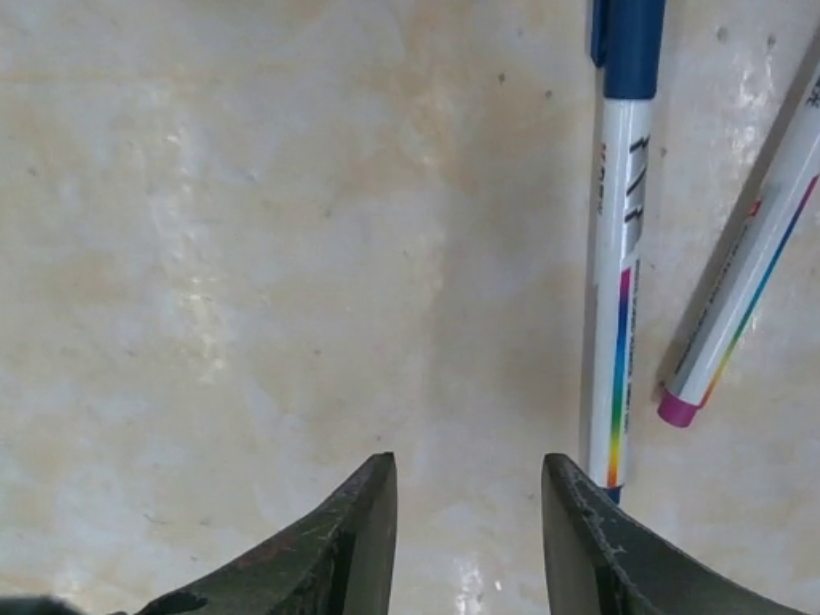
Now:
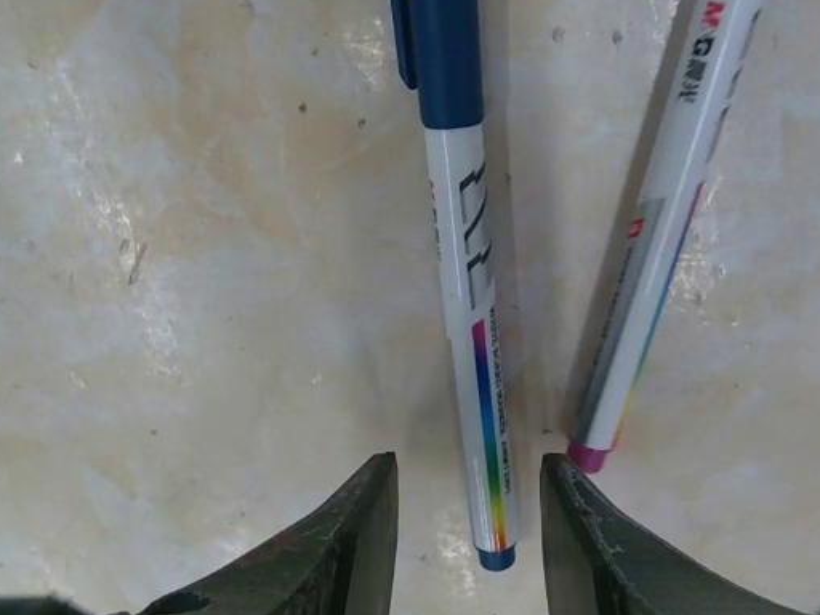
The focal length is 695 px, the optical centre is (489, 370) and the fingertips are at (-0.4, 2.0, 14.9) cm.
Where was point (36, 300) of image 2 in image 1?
[246, 223]
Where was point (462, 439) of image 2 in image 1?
[593, 378]
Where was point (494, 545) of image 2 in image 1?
[606, 481]
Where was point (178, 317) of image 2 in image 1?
[361, 250]
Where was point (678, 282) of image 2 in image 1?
[795, 257]
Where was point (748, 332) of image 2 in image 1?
out of view
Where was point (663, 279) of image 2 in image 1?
[772, 255]
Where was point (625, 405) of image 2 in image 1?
[719, 367]
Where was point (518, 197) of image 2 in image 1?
[668, 169]
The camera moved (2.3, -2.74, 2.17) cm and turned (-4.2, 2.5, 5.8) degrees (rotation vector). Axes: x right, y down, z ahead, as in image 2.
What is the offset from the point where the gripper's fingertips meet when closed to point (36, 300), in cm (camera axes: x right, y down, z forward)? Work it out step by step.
In image 1: (246, 223)
Lens distortion: small
Without the rotation = (246, 223) rotated by (4.2, -2.5, -5.8) degrees = (190, 194)
Disparity in x = 190 - 36 = 154 px
Pixels from centre = 190 - 489 = -299 px
Depth = (focal length * move right - pixels from centre * move ahead) / disparity = (695 * 2.3 - (-299) * 2.17) / 154 = (1598.5 - (-648.83)) / 154 = 2247.33 / 154 = 14.6 cm
Right of the camera = (x - centre x) * depth / focal length = (36 - 489) * 14.6 / 695 = -9.5 cm
Down from the camera = (y - centre y) * depth / focal length = (300 - 370) * 14.6 / 695 = -1.5 cm
Offset = (right, down, depth) - fingertips = (-9.5, -1.5, 14.6) - (-0.4, 2.0, 14.9) = (-9.1, -3.5, -0.3) cm
Between the fingers? no
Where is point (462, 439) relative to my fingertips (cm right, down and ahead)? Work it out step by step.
In image 1: (593, 378)
Lens distortion: small
Without the rotation = (593, 378) rotated by (4.2, -2.5, -5.8) degrees = (560, 318)
Disparity in y = 318 - 439 = -121 px
Pixels from centre = 318 - 370 = -52 px
Depth = (focal length * move down - pixels from centre * move ahead) / disparity = (695 * (-2.74) - (-52) * 2.17) / (-121) = (-1904.3 - (-112.84)) / (-121) = -1791.46 / (-121) = 14.8 cm
Right of the camera = (x - centre x) * depth / focal length = (462 - 489) * 14.8 / 695 = -0.6 cm
Down from the camera = (y - centre y) * depth / focal length = (439 - 370) * 14.8 / 695 = 1.5 cm
Offset = (right, down, depth) - fingertips = (-0.6, 1.5, 14.8) - (-0.4, 2.0, 14.9) = (-0.2, -0.5, -0.1) cm
Between the fingers? yes
